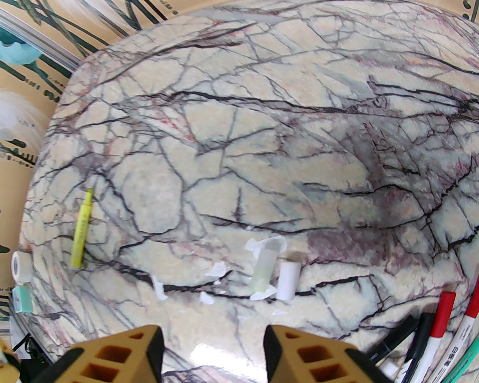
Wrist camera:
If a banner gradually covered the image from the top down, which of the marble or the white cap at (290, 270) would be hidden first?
The marble.

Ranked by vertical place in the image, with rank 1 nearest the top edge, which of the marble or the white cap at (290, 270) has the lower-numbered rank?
The marble.

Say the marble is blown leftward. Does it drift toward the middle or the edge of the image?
The middle.

